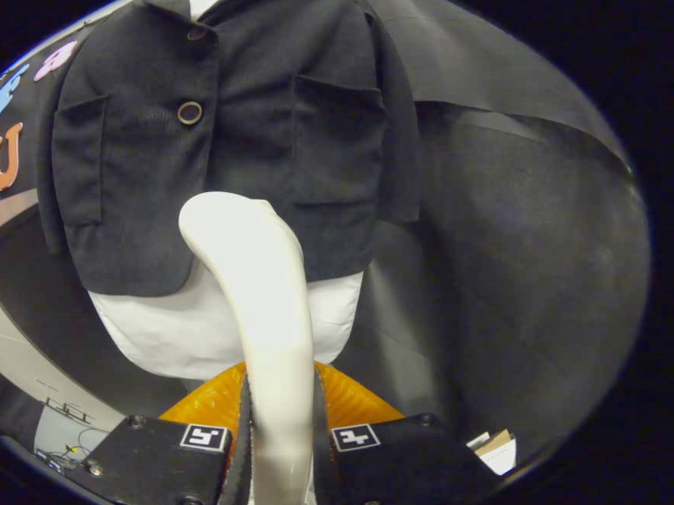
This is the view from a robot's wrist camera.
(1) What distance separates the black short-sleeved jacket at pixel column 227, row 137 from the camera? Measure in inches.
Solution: About 5.1 inches
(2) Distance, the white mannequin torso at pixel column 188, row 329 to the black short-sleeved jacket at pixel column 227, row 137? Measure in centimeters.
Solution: About 16.5 centimeters
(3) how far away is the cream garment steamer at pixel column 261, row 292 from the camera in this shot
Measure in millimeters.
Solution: About 107 millimeters
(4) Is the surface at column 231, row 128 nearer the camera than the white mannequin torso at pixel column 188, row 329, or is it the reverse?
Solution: The surface at column 231, row 128
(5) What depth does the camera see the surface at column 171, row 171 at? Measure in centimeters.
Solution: About 11.9 centimeters
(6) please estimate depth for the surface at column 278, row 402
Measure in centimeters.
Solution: About 8.9 centimeters
